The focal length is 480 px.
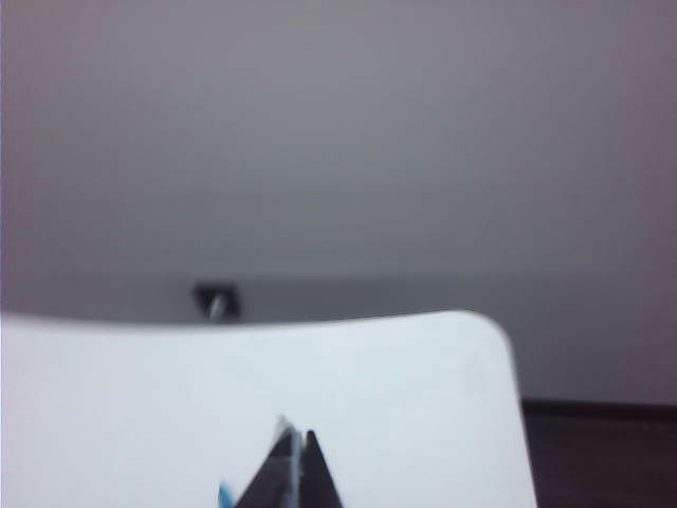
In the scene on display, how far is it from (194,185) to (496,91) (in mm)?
503

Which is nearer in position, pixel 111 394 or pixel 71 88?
pixel 111 394

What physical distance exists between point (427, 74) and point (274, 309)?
570mm

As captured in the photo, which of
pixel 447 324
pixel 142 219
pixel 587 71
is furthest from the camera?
pixel 142 219

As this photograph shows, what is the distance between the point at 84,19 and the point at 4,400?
0.488 m

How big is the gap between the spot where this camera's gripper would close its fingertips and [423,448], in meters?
0.342

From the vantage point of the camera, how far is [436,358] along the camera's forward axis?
0.471 m

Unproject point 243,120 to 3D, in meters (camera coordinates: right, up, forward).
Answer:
(-0.150, 0.198, 0.720)

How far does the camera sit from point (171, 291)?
1.018 m

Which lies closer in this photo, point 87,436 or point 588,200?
point 87,436

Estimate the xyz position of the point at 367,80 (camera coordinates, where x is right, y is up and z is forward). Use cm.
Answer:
(3.1, 23.2, 65.2)

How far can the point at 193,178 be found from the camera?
81.1 cm

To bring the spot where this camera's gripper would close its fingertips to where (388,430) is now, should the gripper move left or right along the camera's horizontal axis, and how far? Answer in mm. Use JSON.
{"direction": "right", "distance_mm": 48}

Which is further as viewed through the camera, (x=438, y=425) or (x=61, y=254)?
(x=61, y=254)

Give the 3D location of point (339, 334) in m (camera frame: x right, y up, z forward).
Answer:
(-0.006, -0.087, 0.509)

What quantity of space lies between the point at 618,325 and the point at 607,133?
0.412 meters

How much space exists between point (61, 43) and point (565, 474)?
1.261 meters

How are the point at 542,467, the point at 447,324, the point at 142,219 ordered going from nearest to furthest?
the point at 447,324 → the point at 142,219 → the point at 542,467

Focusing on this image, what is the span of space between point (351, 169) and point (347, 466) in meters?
0.465

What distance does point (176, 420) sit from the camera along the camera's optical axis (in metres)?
0.458

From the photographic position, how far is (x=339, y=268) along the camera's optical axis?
897 mm

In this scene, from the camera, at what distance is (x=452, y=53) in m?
0.613

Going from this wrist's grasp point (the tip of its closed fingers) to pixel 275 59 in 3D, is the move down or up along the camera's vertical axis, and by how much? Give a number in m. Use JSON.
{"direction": "up", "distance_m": 0.296}

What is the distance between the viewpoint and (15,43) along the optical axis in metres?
0.687

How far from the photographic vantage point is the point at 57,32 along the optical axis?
0.664 meters

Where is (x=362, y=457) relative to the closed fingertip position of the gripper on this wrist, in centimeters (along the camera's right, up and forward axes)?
(2.4, -13.6, 31.1)

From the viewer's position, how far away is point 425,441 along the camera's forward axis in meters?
0.409
